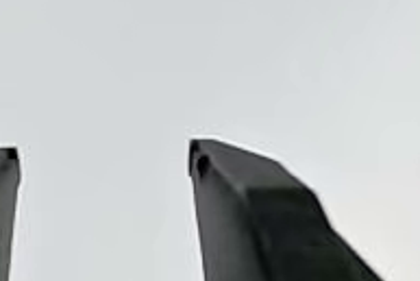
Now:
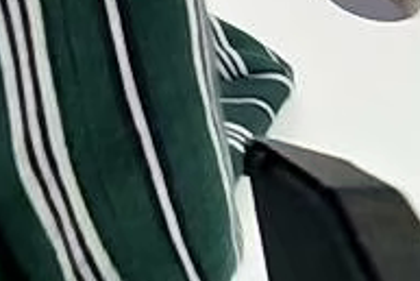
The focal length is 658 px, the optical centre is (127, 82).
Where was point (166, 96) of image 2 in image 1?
moved
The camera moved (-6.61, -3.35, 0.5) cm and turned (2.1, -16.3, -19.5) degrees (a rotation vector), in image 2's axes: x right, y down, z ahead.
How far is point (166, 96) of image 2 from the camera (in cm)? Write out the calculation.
Match in image 1: it moved, so can't triangulate
Depth ≈ 11.5 cm
